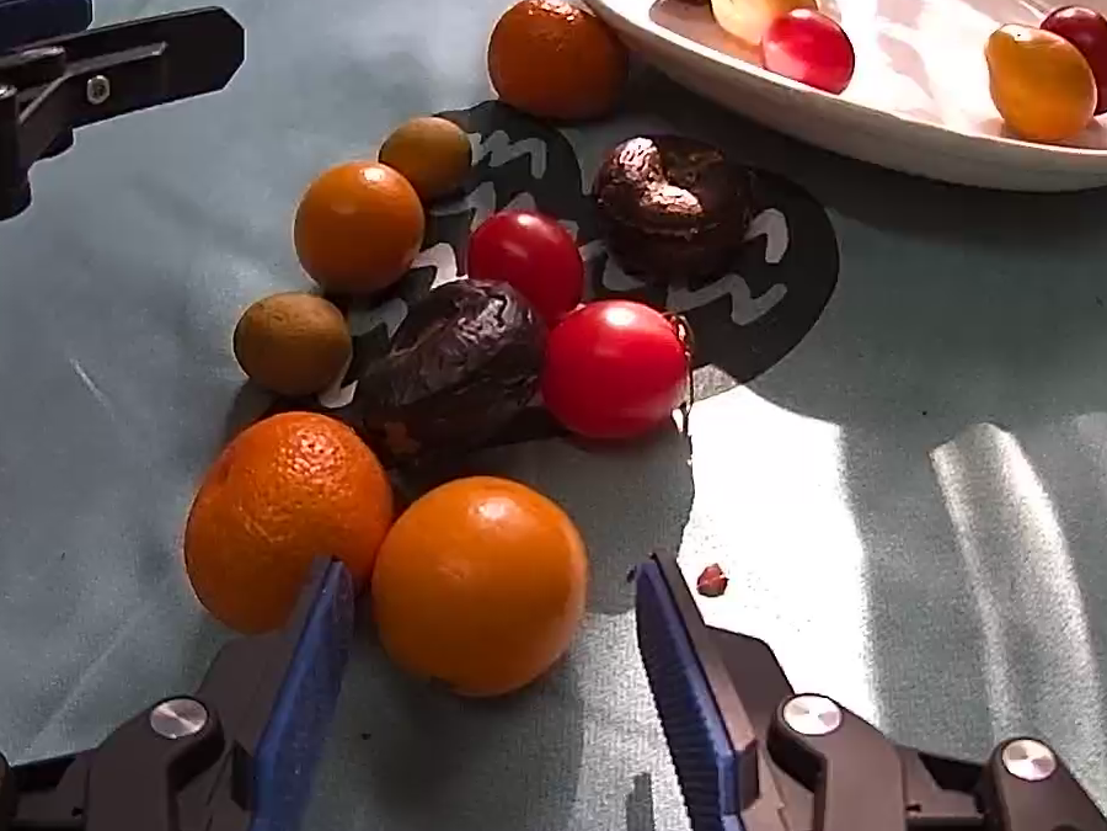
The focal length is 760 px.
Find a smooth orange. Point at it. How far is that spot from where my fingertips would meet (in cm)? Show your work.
Where the fingertips would meet: at (506, 589), depth ≈ 12.9 cm
Smooth orange: at (479, 580), depth ≈ 12.0 cm
Ahead = object depth − fingertip depth = 12.0 − 12.9 = -0.9 cm
Right of the fingertips ≈ -0.5 cm
Down from the fingertips ≈ -0.4 cm
Straight-line distance = √(ahead² + right² + down²) = √((-0.9)² + (-0.5)² + (-0.4)²) = 1.1 cm
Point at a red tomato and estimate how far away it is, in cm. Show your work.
Pixel: (615, 358)
Edges: (544, 369), (688, 369)
Apparent size = 688 − 544 = 144 px
Real size ≈ 3.0 cm
Distance = focal length × real size / apparent size = 760 × 3.0 / 144 = 15.8 cm
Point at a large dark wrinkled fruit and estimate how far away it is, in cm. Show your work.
Pixel: (458, 374)
Edges: (402, 323), (502, 429)
Apparent size = √((502 − 402)² + (429 − 323)²) = 146 px
Real size ≈ 3.0 cm
Distance = focal length × real size / apparent size = 760 × 3.0 / 146 = 15.6 cm
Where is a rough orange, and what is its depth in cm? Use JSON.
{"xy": [294, 491], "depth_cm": 12.7}
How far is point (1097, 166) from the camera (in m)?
0.150
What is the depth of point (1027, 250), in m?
0.178
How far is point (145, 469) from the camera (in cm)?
18.1
